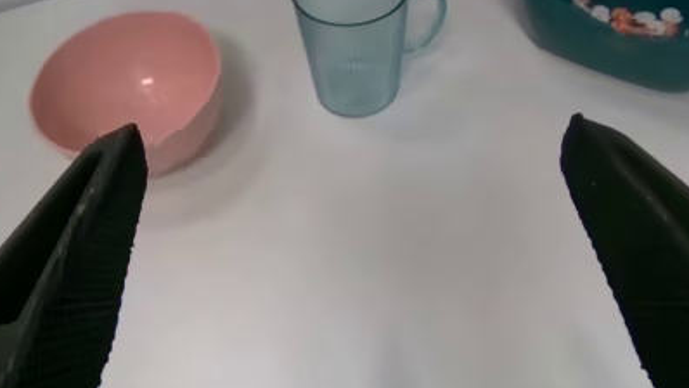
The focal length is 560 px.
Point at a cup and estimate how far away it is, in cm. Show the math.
Pixel: (355, 32)
Endpoints: (297, 15), (401, 46)
Apparent size = sqrt((401 - 297)^2 + (46 - 15)^2) = 109 px
Actual size ≈ 8.0 cm
Depth = focal length * actual size / apparent size = 560 * 8.0 / 109 = 41.1 cm
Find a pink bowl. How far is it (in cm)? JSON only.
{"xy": [127, 84], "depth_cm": 49.1}
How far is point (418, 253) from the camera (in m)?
0.39
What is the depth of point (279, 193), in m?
0.43
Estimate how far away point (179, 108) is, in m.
0.49
